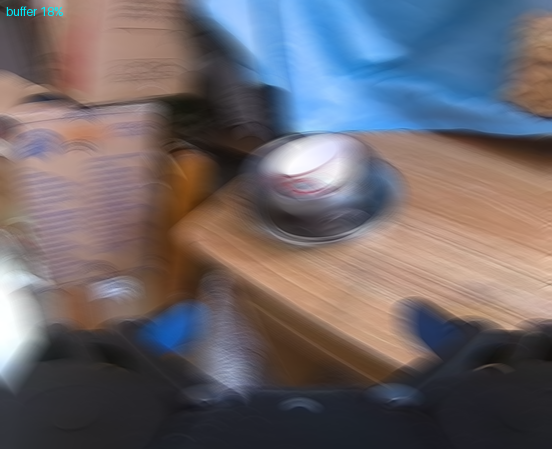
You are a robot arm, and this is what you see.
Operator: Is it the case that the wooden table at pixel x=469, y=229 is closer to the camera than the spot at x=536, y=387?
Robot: No
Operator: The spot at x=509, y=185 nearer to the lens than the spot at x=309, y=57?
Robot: Yes
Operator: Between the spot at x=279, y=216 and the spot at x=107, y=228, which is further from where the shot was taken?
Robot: The spot at x=107, y=228
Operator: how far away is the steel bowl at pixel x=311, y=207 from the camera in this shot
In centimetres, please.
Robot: 28.6 centimeters
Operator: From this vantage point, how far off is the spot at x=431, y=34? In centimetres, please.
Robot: 38.2 centimeters
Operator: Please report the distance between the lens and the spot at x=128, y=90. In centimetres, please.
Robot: 34.3 centimeters
